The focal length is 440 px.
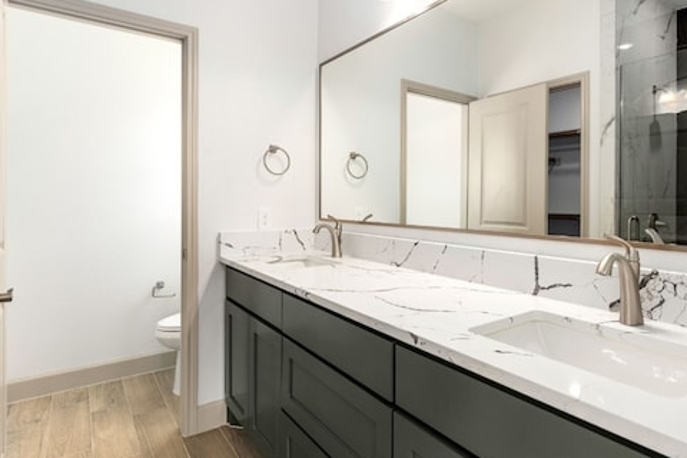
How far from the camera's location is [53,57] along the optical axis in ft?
8.53

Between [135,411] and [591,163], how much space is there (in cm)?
245

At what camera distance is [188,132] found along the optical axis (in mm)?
2104

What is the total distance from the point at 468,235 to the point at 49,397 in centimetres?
248

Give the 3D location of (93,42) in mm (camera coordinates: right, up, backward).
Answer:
(-1470, 1116, -2687)

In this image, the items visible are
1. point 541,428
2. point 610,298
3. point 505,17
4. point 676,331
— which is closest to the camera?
point 541,428

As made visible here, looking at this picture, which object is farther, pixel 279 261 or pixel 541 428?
pixel 279 261

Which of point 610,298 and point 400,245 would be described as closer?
point 610,298

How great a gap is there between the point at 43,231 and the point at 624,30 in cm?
292

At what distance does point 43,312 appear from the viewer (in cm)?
265

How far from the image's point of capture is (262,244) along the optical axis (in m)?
2.30

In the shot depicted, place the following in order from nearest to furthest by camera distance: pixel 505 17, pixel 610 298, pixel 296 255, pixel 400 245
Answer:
pixel 610 298 < pixel 505 17 < pixel 400 245 < pixel 296 255

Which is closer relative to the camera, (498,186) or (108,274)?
(498,186)

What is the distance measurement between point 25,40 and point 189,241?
154cm

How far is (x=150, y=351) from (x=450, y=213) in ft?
7.25

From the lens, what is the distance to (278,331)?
1.63m

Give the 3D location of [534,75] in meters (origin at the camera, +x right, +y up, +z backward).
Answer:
(0.60, 0.48, -1.29)

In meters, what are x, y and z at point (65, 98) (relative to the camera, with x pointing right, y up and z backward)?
(-1.59, 0.76, -2.64)

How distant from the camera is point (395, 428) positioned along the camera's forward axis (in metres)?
1.04

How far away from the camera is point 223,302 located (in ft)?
7.39

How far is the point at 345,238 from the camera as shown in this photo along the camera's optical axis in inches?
89.7

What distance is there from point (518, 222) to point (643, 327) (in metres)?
0.50

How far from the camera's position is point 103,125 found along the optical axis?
2750 millimetres
